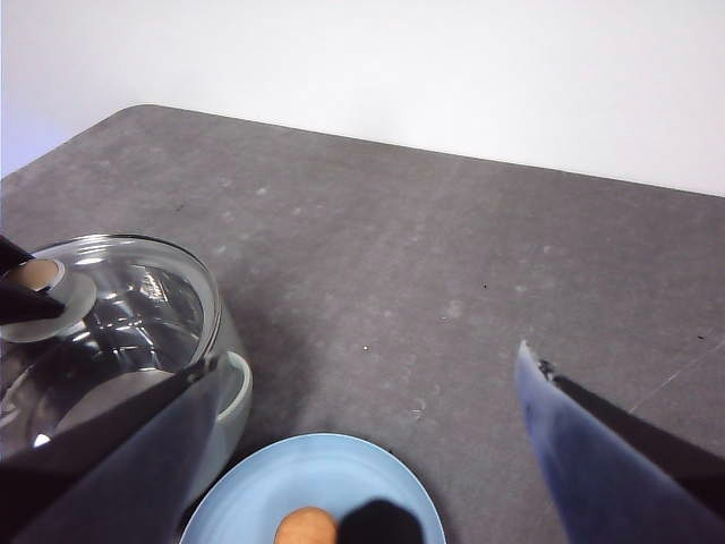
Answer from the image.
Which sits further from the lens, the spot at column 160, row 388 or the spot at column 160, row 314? The spot at column 160, row 314
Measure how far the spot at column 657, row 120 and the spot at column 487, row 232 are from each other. 271 millimetres
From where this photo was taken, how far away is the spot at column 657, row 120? 679 millimetres
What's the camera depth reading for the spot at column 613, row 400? 478 millimetres
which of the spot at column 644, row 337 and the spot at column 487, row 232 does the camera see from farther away The spot at column 487, row 232
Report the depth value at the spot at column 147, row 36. 914 millimetres
